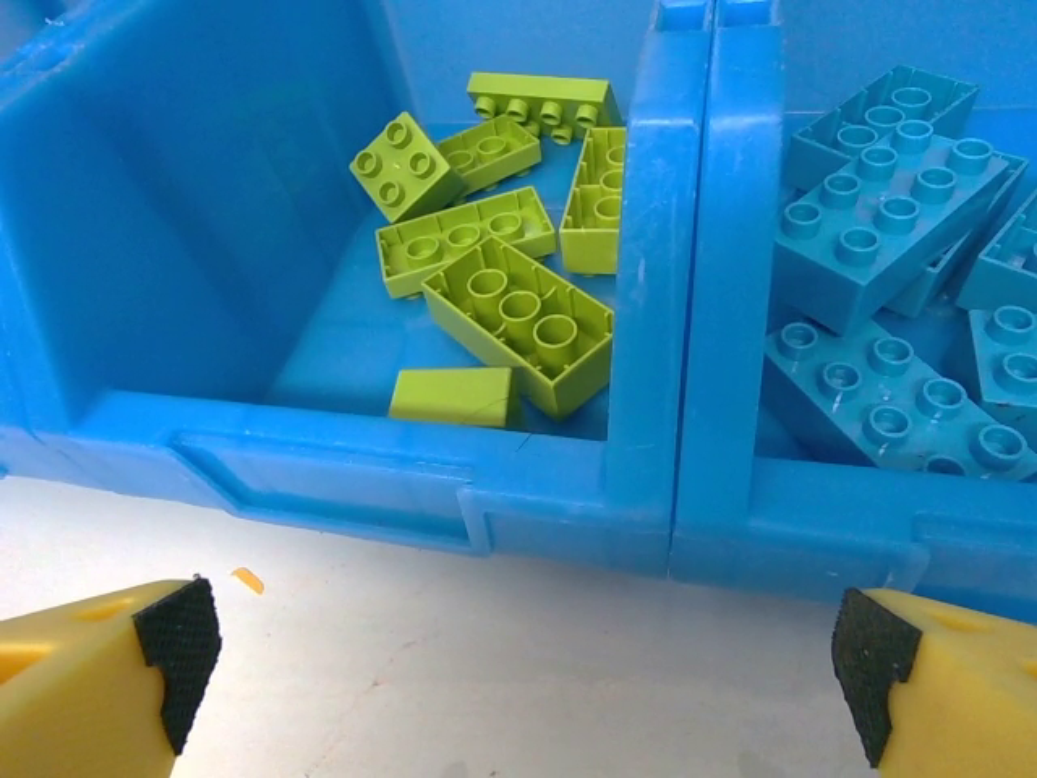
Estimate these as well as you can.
> Is the lime green lego at column 401, row 170 narrow enough relative to a 2 cm gripper opening?
a: No
b: Yes
a
> how far and which way, in camera directions (left/right, up/down, forward/back), is the lime green lego at column 401, row 170 from the lime green brick at column 415, row 247?
a: left: 1 cm, up: 3 cm, forward: 1 cm
b: left: 1 cm, down: 3 cm, forward: 1 cm
a
